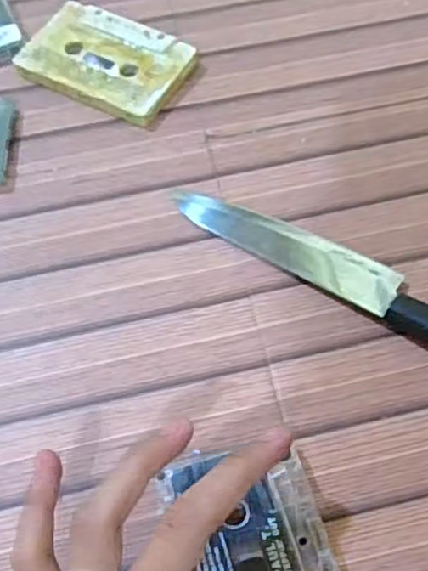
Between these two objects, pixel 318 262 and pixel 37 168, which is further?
pixel 37 168

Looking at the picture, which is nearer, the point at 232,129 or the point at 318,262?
the point at 318,262

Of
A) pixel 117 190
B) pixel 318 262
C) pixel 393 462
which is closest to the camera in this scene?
pixel 393 462

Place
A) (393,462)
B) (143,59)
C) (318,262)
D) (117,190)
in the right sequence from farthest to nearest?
(143,59) → (117,190) → (318,262) → (393,462)

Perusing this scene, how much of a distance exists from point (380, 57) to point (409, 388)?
9.41 inches

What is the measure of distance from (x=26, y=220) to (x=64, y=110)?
82 mm

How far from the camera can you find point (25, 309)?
0.37 meters

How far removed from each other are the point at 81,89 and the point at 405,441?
0.29 m

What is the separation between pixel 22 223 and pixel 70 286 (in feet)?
0.18

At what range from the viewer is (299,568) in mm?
261

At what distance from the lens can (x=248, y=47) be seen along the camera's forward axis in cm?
47.4

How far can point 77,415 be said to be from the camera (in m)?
0.33

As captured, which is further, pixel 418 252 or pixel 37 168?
pixel 37 168

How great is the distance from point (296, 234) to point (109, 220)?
0.351ft

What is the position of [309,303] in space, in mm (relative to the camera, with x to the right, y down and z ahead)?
(50, 10, 353)

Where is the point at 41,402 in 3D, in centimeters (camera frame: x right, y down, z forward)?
(-8.5, 5.9, 33.7)

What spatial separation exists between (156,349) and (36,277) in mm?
83

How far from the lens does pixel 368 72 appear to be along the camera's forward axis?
0.45 meters

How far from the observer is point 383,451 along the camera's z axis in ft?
0.98

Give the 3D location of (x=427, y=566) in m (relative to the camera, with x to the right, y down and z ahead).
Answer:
(0.092, 0.120, 0.266)

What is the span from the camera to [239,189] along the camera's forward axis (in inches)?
15.89

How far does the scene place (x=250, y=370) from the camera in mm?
336

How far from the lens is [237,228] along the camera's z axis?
0.39m
